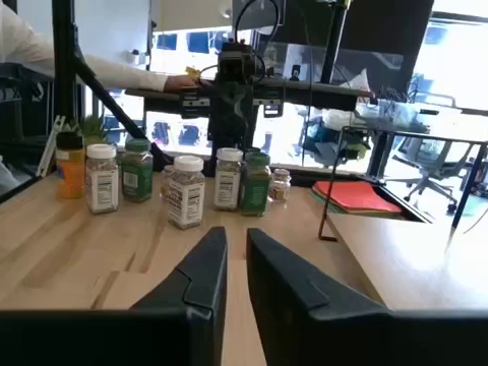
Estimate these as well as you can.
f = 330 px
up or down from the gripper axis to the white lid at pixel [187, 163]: Down
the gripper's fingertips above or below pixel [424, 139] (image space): Below
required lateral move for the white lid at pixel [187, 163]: Left
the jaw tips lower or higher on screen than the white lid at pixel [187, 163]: Lower
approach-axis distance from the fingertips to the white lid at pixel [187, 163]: 37 centimetres
